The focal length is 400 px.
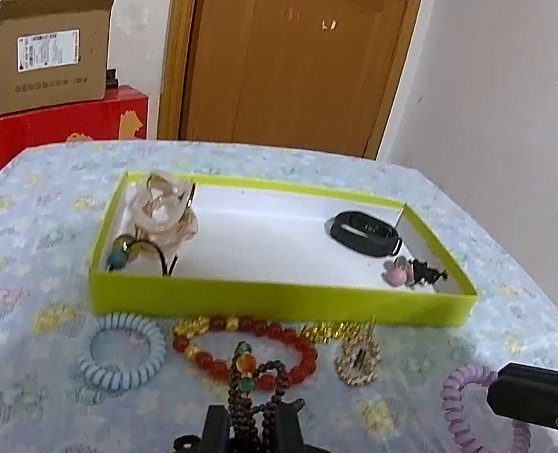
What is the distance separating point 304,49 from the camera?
3.777 ft

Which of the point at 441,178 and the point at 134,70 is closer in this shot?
the point at 134,70

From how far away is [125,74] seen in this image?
3.051 feet

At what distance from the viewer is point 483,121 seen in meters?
1.258

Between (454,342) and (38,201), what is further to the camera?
(38,201)

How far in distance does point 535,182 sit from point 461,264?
0.999 metres

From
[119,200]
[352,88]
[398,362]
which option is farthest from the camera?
[352,88]

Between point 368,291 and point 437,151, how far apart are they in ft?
4.479

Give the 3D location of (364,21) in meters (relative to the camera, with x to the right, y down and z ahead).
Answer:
(0.299, -0.724, 1.223)

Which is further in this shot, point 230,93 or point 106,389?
point 230,93

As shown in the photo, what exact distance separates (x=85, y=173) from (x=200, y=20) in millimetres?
719

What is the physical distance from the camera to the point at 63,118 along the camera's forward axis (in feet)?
2.393

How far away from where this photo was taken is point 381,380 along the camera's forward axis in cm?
22.5

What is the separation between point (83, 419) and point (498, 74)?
1.482 m

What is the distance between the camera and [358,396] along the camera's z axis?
21.0cm

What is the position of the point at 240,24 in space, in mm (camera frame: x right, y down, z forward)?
(-93, -569, 994)

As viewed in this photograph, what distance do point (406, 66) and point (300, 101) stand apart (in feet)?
1.753

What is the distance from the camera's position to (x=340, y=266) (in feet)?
1.056

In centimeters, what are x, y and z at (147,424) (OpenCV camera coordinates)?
(-6.4, 9.4, 16.7)

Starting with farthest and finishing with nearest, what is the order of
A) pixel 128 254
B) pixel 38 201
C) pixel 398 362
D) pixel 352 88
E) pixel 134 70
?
pixel 352 88, pixel 134 70, pixel 38 201, pixel 128 254, pixel 398 362

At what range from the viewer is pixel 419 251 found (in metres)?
0.364

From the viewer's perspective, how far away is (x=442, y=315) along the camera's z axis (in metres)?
0.277

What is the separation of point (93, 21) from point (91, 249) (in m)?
0.650
